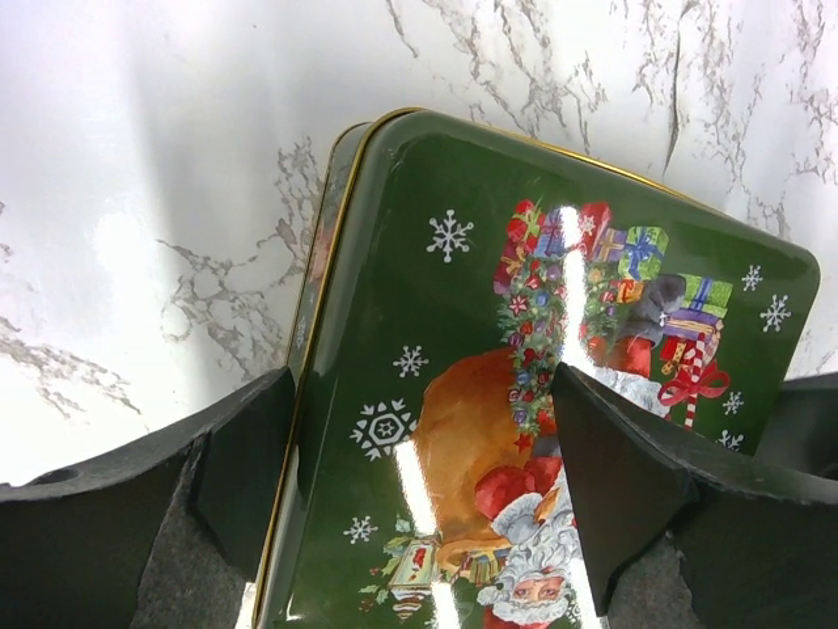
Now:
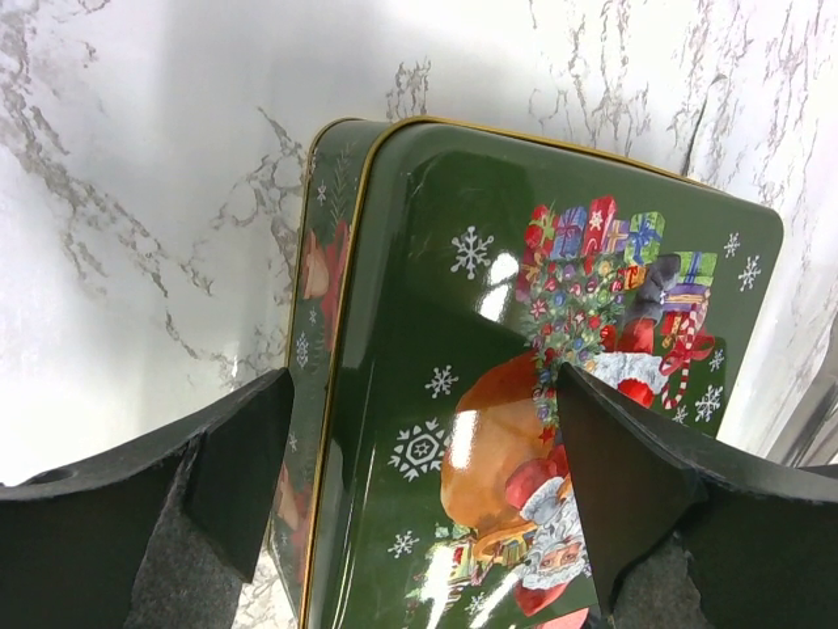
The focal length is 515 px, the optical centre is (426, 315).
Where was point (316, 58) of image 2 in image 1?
[193, 179]
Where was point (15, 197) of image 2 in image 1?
out of view
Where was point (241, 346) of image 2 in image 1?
hidden
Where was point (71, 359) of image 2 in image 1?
hidden
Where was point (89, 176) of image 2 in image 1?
[42, 341]
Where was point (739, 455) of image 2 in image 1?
on the gripper
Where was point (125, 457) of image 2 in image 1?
on the gripper
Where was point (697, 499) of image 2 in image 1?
on the gripper
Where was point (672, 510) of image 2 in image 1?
on the gripper
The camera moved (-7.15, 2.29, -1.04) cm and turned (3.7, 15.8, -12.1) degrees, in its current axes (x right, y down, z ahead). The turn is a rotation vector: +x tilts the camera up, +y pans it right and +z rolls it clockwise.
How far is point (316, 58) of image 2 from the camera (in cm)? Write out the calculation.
In image 1: (193, 179)
Lens distortion: small
Corrected for the turn = (193, 179) rotated by (-3.7, -15.8, 12.1) degrees = (39, 124)
Parallax in x = 39 - 316 = -277 px
Pixels from centre = 39 - 426 = -387 px
Depth = (focal length · move right - pixels from centre · move ahead) / parallax = (515 · (-7.15) - (-387) · (-1.04)) / (-277) = (-3682.25 - 402.48) / (-277) = -4084.73 / (-277) = 14.7 cm
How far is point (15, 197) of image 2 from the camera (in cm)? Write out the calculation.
In image 1: out of view, so can't triangulate
Depth by eye ≈ 12.4 cm
